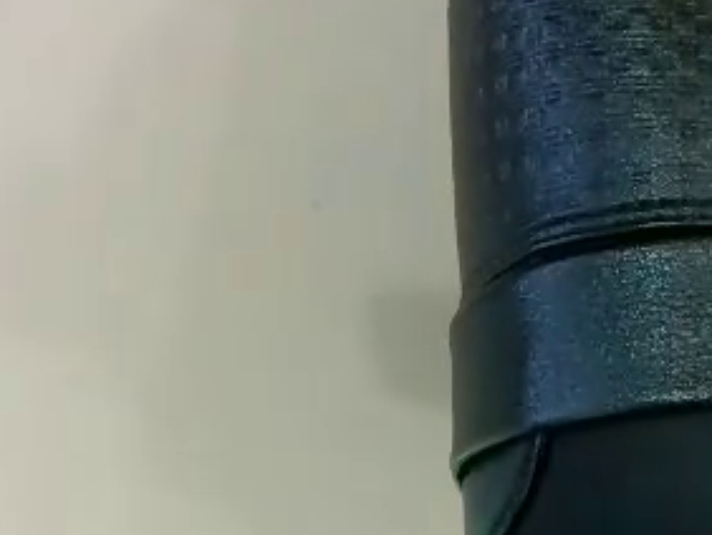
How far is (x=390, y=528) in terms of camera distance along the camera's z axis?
0.246 metres

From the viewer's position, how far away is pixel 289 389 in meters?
0.238

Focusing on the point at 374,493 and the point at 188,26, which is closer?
the point at 188,26

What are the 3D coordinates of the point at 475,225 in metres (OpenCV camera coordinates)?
(0.016, -0.006, 0.121)

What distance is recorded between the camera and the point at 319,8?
19.8cm

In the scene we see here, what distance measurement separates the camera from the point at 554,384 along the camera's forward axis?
0.337 ft

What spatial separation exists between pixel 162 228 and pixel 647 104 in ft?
0.497

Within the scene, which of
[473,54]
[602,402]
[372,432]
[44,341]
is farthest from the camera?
[44,341]

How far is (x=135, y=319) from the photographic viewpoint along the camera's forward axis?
0.799ft

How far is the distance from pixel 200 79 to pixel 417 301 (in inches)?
2.91

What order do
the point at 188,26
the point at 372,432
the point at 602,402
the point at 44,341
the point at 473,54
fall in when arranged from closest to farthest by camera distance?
the point at 602,402 → the point at 473,54 → the point at 188,26 → the point at 372,432 → the point at 44,341

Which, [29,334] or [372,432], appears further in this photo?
[29,334]

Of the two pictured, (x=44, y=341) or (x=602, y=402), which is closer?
(x=602, y=402)

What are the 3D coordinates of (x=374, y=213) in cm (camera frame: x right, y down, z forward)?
(0.4, -1.3, 21.2)

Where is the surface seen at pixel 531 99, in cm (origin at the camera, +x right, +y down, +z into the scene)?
(2.2, -2.2, 11.4)

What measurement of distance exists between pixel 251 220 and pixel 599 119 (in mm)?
128

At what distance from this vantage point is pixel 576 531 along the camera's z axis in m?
0.099

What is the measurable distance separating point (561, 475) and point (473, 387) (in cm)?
1.9

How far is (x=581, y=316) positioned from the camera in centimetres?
10.3

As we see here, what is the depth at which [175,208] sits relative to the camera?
227mm

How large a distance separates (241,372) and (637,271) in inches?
6.12

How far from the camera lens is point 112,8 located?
211 millimetres
